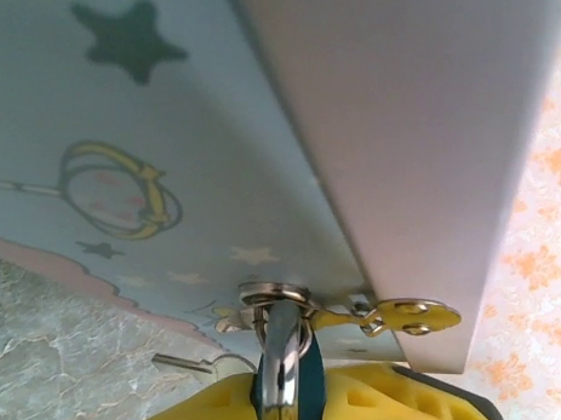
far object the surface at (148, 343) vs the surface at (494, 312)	surface at (494, 312)
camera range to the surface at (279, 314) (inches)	2.8
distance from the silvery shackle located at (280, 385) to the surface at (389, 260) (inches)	0.9
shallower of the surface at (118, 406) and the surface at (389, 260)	surface at (389, 260)
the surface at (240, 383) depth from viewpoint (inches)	3.4
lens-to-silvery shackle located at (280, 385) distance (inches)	2.5
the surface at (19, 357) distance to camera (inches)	5.2
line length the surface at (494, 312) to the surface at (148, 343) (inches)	21.2
